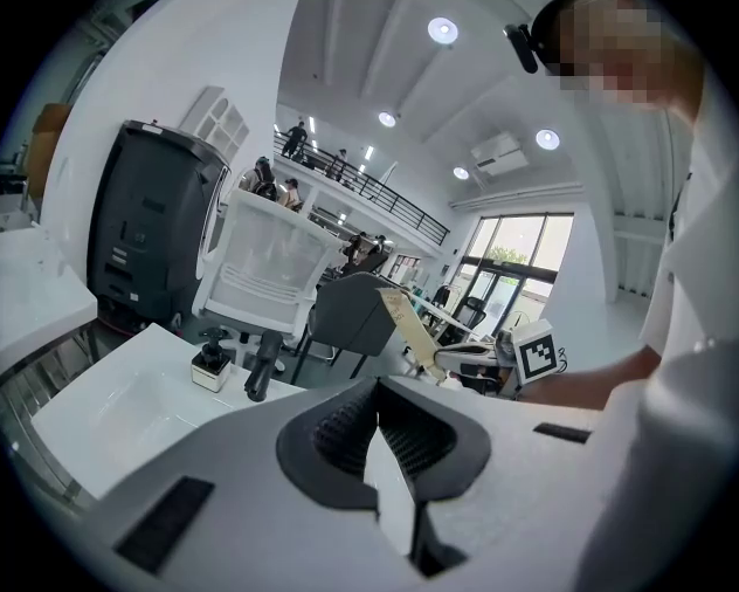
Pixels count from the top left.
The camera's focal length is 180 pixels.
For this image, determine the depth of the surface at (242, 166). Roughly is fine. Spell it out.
Two hundred eleven centimetres.
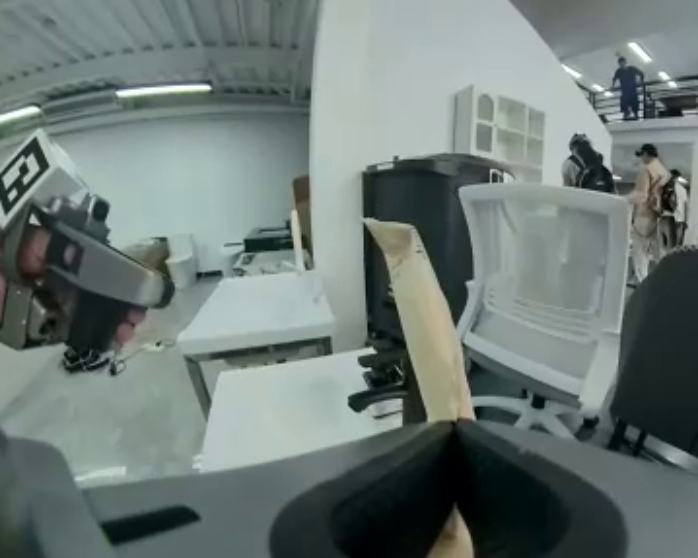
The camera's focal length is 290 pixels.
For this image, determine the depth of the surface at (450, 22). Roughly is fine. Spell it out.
Two hundred three centimetres.
